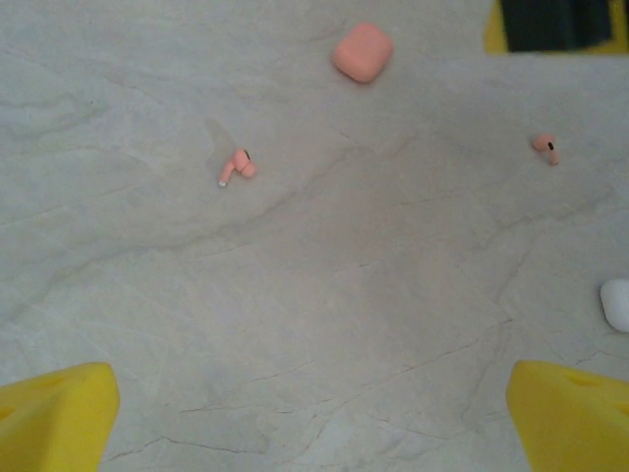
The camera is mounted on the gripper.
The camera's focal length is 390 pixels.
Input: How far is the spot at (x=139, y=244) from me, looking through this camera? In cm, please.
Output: The distance from the camera to the spot at (x=139, y=244) is 25.9 centimeters.
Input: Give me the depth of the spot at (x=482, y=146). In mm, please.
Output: The spot at (x=482, y=146) appears at a camera distance of 364 millimeters.
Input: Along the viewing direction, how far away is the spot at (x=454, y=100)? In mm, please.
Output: The range from the camera to the spot at (x=454, y=100) is 377 millimeters.
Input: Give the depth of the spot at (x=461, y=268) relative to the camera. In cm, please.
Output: The spot at (x=461, y=268) has a depth from the camera of 31.0 centimeters.
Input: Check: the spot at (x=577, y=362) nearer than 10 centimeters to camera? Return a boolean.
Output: false
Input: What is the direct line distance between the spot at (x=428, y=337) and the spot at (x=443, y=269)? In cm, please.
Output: Measured point to point, the spot at (x=428, y=337) and the spot at (x=443, y=269) are 5.6 centimeters apart.
